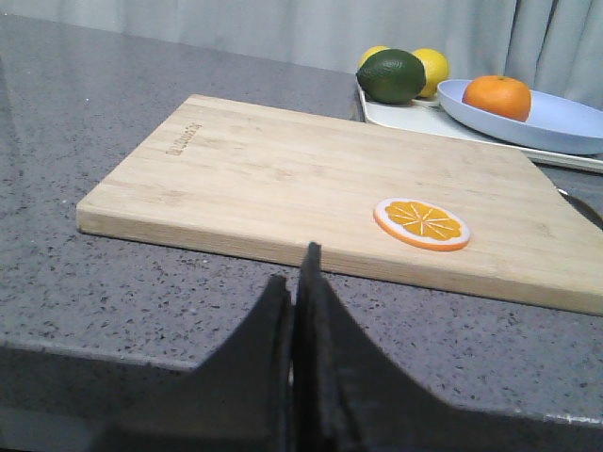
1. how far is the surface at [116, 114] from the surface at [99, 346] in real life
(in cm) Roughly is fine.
29 cm
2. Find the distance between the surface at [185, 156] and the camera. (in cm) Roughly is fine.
32 cm
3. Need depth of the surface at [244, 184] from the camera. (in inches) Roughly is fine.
12 in
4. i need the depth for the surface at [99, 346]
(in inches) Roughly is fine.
7 in
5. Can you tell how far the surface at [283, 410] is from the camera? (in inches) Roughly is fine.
3 in
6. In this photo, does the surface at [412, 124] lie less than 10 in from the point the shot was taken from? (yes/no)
no
